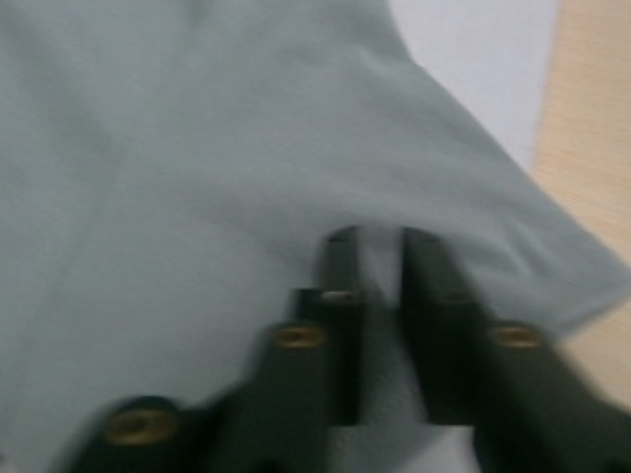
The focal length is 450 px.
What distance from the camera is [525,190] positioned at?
0.115 metres

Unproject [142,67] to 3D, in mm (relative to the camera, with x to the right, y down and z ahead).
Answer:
(-51, -50, 136)

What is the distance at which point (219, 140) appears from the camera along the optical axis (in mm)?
120

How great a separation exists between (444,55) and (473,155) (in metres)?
0.055

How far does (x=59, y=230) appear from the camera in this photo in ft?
0.341

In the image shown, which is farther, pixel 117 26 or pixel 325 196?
pixel 117 26

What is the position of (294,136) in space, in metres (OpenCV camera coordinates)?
(-0.005, -0.027, 0.122)

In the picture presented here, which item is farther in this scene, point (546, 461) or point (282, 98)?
point (282, 98)

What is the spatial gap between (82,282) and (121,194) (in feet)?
0.075

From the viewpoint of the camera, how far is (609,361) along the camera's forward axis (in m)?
0.118

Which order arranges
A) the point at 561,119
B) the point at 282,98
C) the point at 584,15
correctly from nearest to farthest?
the point at 282,98 → the point at 561,119 → the point at 584,15

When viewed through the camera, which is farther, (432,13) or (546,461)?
(432,13)

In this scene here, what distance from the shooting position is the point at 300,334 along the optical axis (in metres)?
0.070

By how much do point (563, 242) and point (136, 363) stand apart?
4.00 inches

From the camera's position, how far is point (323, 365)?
0.064 metres

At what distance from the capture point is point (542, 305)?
0.099m

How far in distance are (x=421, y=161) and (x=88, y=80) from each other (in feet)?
0.313

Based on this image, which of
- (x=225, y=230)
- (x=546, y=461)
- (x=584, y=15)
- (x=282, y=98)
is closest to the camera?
(x=546, y=461)

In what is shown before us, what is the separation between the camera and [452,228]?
0.350ft

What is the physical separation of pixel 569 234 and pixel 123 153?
0.114 meters

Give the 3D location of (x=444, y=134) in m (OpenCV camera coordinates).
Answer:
(0.036, -0.028, 0.124)

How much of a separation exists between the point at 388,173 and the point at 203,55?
0.069m

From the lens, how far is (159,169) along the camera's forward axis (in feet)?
0.371
